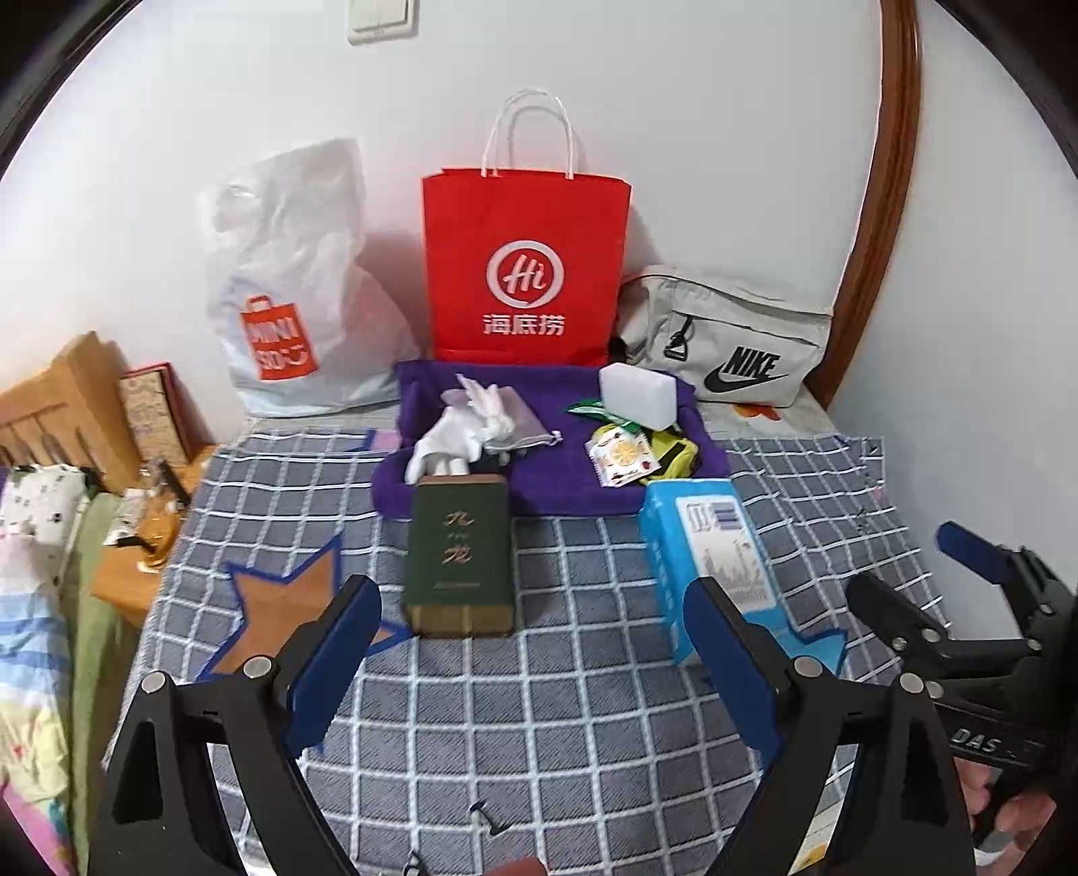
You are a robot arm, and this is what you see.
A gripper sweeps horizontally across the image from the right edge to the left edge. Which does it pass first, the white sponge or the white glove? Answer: the white sponge
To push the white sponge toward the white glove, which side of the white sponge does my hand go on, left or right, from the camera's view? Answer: right
